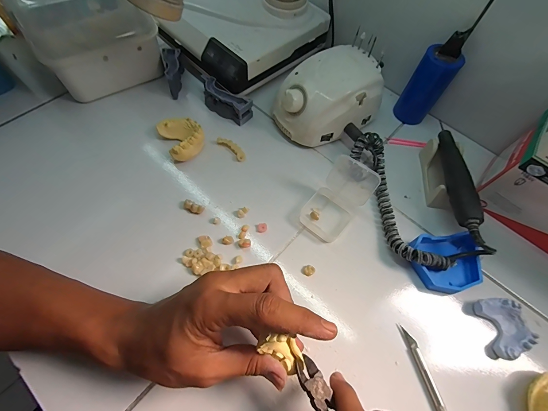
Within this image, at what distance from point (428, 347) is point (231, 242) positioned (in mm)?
241

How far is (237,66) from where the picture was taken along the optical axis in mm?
387

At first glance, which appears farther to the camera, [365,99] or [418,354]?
[365,99]

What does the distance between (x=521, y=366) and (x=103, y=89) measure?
639mm

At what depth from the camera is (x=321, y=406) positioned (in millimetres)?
215

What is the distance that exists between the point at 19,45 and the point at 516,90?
789 mm

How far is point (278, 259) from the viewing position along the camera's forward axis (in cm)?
32.9

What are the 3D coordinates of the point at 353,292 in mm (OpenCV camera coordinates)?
(90, 99, 315)

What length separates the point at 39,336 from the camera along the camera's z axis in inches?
8.76

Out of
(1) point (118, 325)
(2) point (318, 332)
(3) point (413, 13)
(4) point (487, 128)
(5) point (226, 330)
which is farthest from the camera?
(4) point (487, 128)

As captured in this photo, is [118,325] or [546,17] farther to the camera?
[546,17]

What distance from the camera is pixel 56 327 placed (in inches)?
8.75

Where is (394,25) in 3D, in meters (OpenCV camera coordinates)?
(0.181, -0.272, 0.418)

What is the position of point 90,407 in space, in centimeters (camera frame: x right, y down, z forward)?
(-16.5, 18.2, 25.1)

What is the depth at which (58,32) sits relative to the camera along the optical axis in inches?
14.00

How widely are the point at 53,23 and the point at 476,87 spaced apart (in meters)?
0.601

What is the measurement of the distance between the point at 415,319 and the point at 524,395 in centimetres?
11.0

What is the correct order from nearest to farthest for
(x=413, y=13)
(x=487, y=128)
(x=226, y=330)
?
(x=226, y=330), (x=413, y=13), (x=487, y=128)

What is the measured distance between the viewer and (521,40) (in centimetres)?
39.1

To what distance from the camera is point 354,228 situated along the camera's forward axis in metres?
0.348

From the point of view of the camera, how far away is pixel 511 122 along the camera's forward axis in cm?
42.8

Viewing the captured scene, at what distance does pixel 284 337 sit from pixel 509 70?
49.8 centimetres
